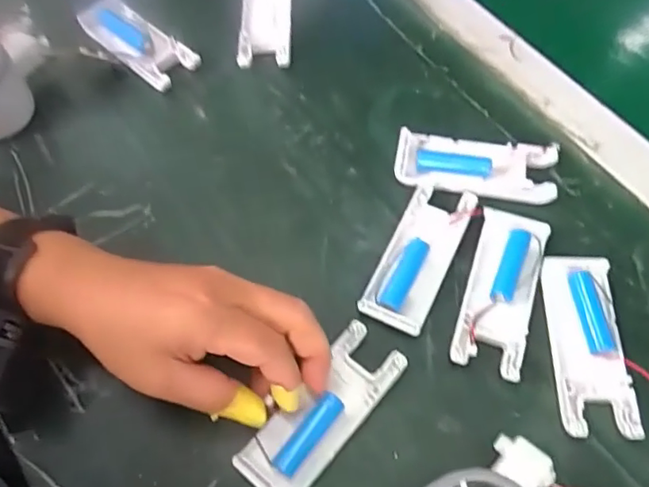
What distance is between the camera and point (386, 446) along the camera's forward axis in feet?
1.00

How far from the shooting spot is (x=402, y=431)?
30.9 cm

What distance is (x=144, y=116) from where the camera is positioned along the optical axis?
41.6 cm

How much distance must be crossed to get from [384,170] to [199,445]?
8.41 inches

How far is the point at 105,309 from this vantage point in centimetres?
27.1

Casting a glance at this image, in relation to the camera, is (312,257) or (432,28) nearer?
(312,257)

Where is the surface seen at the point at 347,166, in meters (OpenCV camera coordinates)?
(0.016, -0.054, 0.392)

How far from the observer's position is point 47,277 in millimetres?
278

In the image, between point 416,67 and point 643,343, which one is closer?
point 643,343

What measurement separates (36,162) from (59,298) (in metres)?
0.16

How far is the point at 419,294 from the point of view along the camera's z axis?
1.131 feet

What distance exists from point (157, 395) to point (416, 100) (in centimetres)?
28.2

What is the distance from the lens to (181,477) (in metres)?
0.30

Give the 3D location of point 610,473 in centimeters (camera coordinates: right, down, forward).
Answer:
(15.5, 12.5, 29.7)

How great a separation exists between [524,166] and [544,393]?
0.15 meters

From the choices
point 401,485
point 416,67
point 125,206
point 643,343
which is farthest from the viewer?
point 416,67

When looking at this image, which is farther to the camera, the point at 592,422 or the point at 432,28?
the point at 432,28

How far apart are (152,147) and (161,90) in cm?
5.6

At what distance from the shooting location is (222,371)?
28.9 centimetres

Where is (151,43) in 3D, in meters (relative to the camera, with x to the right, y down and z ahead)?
(-0.134, -0.154, 0.431)

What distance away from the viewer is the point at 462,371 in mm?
323

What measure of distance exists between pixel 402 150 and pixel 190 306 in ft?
0.64

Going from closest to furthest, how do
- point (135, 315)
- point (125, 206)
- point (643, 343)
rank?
point (135, 315) → point (643, 343) → point (125, 206)
